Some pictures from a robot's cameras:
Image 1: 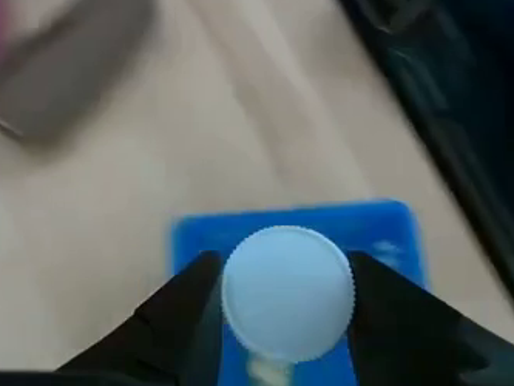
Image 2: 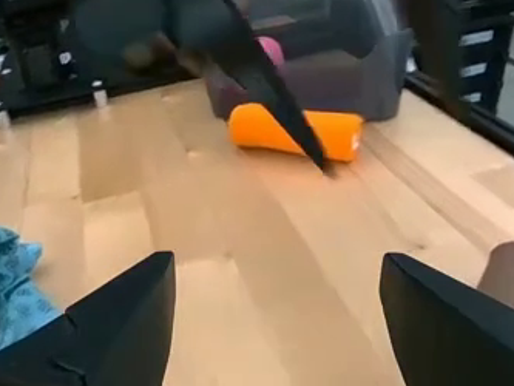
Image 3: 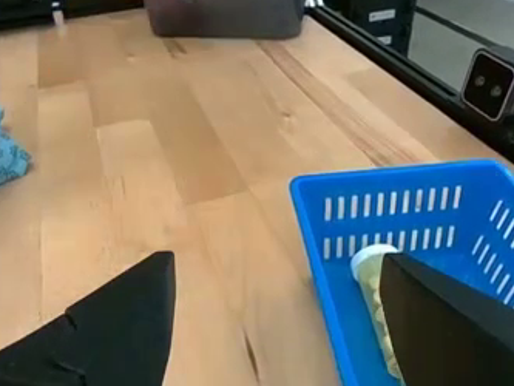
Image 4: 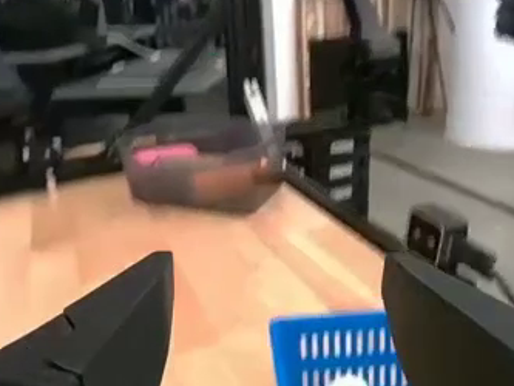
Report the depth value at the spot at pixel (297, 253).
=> Roughly 55.6 centimetres.
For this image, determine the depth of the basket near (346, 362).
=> Depth: 34.8 centimetres.
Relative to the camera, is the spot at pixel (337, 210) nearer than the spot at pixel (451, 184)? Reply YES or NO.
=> YES
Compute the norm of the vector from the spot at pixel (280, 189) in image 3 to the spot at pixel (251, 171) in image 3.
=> Close to 3.1 centimetres.
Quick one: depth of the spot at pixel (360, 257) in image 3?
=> Its depth is about 28.5 centimetres.
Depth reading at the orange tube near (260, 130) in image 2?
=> Roughly 43.9 centimetres from the viewpoint.
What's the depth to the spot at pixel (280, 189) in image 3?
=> Looks like 37.9 centimetres.
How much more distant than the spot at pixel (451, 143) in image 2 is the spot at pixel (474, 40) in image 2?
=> Approximately 23.4 centimetres.
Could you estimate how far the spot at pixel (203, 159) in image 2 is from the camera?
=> I'd estimate 46.4 centimetres.
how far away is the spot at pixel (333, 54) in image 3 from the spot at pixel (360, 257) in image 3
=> Approximately 33.6 centimetres.
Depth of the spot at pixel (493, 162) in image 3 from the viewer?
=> Looks like 28.0 centimetres.
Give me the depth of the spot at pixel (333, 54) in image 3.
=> 56.0 centimetres from the camera.
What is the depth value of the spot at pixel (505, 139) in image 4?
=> 290.5 centimetres from the camera.
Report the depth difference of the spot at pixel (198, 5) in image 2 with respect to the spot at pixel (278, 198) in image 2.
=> About -18.6 centimetres.
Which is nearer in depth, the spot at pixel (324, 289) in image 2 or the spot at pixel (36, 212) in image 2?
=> The nearer one is the spot at pixel (324, 289) in image 2.
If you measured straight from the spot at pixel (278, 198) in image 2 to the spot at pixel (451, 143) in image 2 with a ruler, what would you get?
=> Around 16.2 centimetres, point to point.
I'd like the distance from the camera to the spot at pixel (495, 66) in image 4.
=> Estimated at 274.0 centimetres.
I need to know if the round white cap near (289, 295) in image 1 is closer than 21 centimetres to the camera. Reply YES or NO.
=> YES
